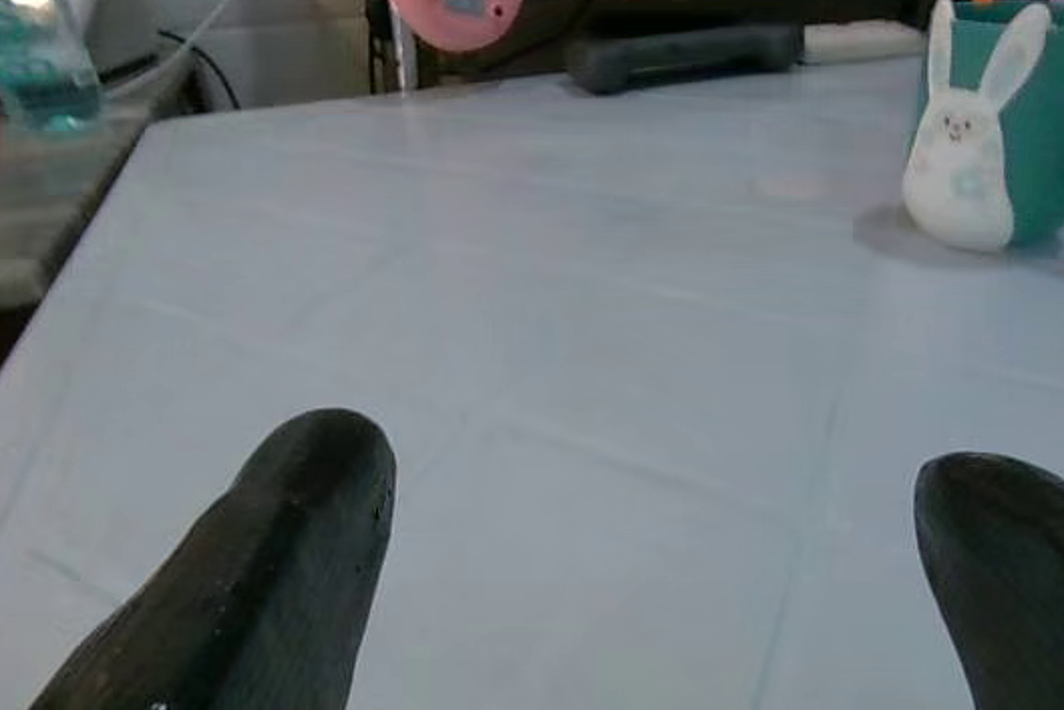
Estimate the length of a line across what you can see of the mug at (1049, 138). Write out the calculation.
Actual size: about 10.0 cm
Edge pixels: (1041, 238), (1062, 5)
Apparent size = sqrt((1062 - 1041)^2 + (238 - 5)^2) = 234 px
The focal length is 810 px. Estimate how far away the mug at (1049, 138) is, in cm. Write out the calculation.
Depth = focal length * actual size / apparent size = 810 * 10.0 / 234 = 34.6 cm
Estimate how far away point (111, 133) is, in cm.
58.1
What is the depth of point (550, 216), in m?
0.413
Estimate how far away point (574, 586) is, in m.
0.197
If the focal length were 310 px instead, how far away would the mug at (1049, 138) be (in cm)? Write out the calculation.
Depth = focal length * actual size / apparent size = 310 * 10.0 / 234 = 13.2 cm
